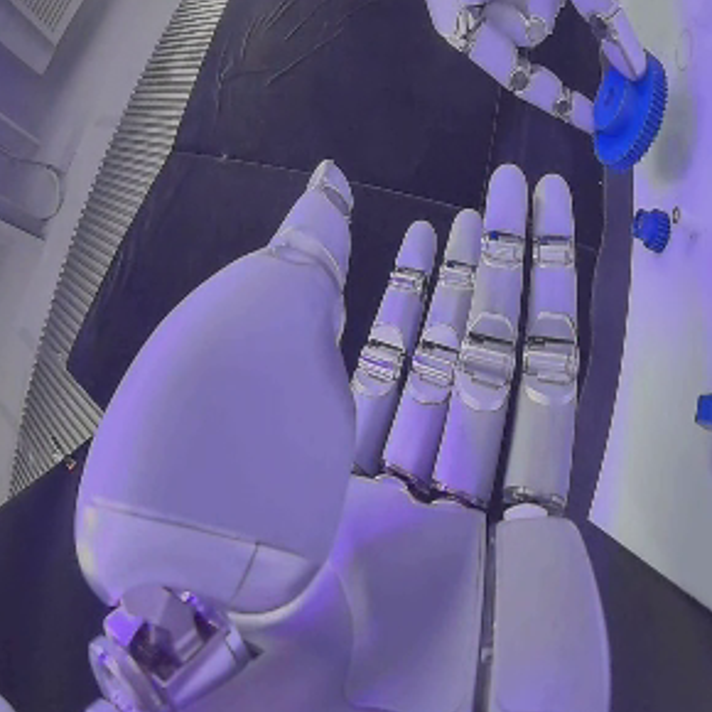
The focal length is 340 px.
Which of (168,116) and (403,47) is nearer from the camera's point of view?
(403,47)

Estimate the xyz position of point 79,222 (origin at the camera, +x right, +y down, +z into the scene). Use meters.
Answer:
(-1.164, -0.414, 1.034)

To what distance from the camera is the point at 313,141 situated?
2.530ft

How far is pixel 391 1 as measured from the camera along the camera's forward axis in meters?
0.74

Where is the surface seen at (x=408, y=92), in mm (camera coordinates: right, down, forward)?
(147, -518, 716)

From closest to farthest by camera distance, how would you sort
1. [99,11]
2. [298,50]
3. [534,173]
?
1. [534,173]
2. [298,50]
3. [99,11]

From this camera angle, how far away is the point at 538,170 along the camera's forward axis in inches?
24.94

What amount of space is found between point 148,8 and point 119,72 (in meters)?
0.34

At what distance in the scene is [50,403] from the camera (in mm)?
971

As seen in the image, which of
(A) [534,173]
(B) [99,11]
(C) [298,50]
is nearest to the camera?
(A) [534,173]

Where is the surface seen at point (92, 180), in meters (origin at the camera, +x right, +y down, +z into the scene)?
(-1.129, -0.569, 1.039)

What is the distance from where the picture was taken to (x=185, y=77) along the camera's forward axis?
3.069 ft

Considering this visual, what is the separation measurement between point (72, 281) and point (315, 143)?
3.586ft

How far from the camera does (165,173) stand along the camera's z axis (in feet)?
2.96

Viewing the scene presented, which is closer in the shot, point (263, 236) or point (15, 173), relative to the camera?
point (263, 236)

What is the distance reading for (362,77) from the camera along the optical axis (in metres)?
0.75

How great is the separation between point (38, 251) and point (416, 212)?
1716 millimetres

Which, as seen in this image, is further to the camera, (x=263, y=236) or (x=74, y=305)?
(x=74, y=305)

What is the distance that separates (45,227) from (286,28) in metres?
1.38

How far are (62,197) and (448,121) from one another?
1649mm

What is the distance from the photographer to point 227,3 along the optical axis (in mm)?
908

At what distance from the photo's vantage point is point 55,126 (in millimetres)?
1081

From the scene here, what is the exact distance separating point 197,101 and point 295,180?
1.700 ft
